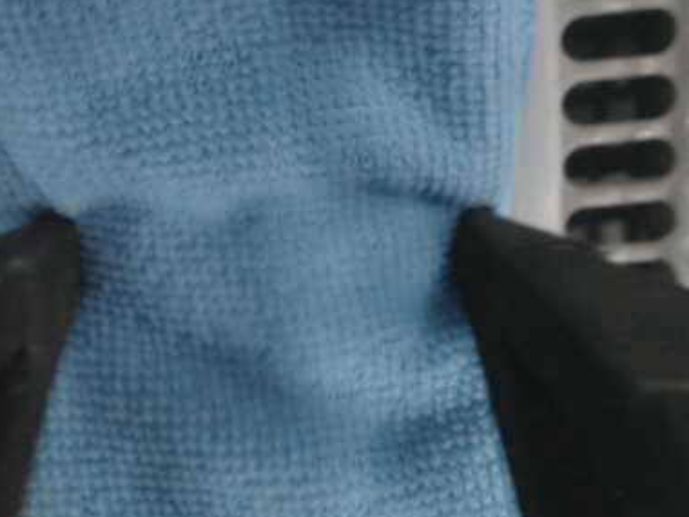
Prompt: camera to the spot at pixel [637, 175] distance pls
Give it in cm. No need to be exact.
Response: 26 centimeters.

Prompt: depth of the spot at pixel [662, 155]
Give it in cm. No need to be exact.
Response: 26 centimeters.

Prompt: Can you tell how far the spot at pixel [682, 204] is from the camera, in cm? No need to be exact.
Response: 27 centimeters.

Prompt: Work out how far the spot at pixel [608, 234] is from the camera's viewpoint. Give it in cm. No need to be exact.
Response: 27 centimeters.

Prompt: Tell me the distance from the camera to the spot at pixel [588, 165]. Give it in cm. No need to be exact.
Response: 27 centimeters.

